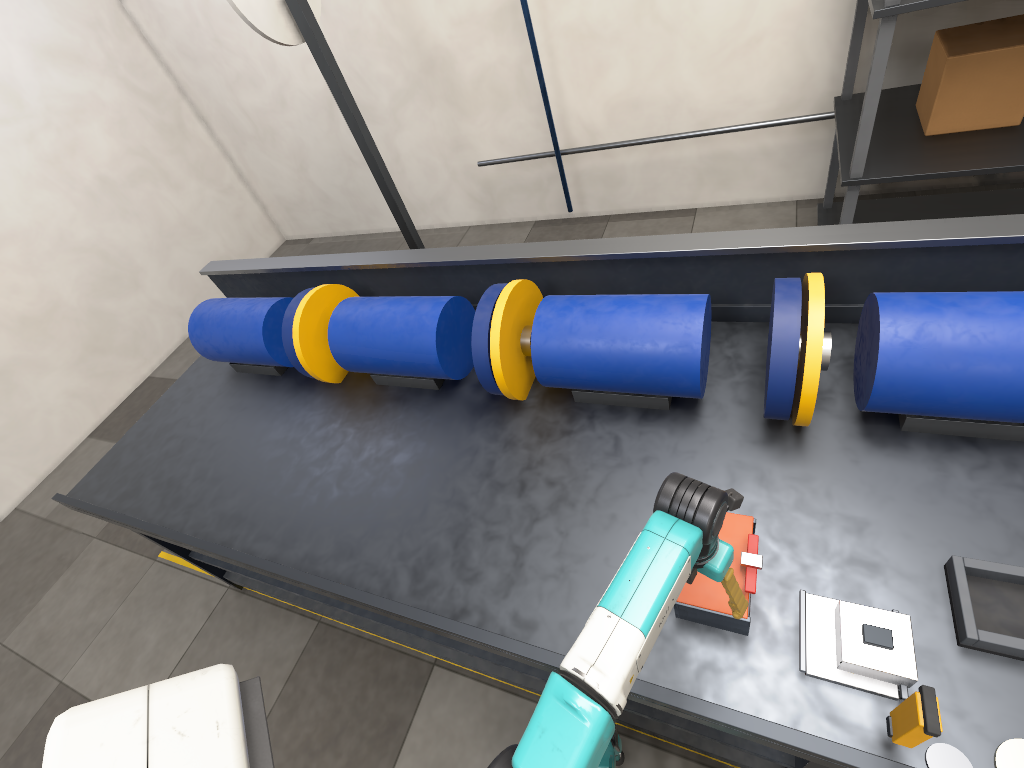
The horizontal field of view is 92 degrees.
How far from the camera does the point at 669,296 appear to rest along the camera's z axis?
123.0 cm

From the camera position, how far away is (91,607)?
259.2cm

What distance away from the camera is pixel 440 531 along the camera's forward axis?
49.69 inches

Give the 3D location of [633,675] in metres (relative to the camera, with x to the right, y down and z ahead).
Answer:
(0.128, 0.306, 0.524)

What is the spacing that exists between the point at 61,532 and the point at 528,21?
4.06m

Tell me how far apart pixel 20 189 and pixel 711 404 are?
14.620 ft

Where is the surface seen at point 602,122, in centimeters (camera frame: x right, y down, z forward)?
(58.2, -168.2, 321.1)

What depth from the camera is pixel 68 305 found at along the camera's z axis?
3559 millimetres

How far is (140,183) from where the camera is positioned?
3916 mm

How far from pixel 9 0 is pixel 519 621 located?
484.9 cm

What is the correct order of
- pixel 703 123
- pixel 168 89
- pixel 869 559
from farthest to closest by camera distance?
pixel 168 89, pixel 703 123, pixel 869 559

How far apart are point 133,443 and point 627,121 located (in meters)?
3.14

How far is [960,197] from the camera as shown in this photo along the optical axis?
266.5cm

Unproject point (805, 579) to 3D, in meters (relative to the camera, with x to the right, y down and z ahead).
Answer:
(0.563, 0.375, 0.958)

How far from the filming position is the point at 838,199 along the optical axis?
10.037 feet

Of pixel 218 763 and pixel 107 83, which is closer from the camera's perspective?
pixel 218 763

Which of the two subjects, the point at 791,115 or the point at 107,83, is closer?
the point at 791,115

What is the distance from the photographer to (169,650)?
2.29 m

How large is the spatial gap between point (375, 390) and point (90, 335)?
332.8 cm

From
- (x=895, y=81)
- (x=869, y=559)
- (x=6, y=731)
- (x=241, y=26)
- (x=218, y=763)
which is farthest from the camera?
(x=241, y=26)

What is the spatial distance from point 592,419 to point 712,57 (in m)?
2.52

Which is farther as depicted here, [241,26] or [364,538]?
[241,26]

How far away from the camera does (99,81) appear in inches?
143.00
